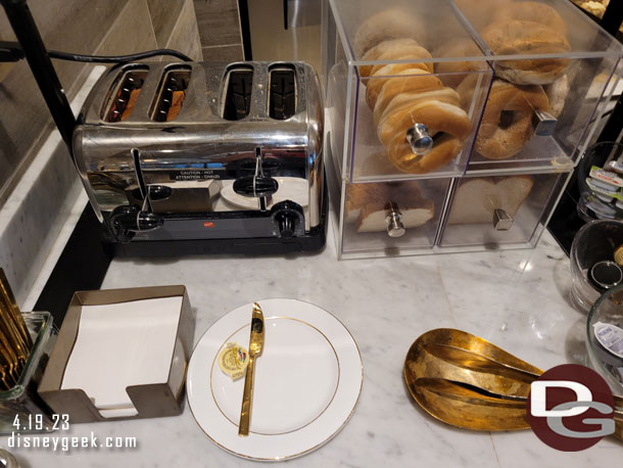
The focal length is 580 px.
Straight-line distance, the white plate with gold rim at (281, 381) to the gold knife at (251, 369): 0.03 m.
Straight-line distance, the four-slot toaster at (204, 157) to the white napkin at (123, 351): 0.23 m.
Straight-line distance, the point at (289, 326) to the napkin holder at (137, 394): 0.18 m.
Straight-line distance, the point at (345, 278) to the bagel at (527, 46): 0.34 m.
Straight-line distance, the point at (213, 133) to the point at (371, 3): 0.27 m.
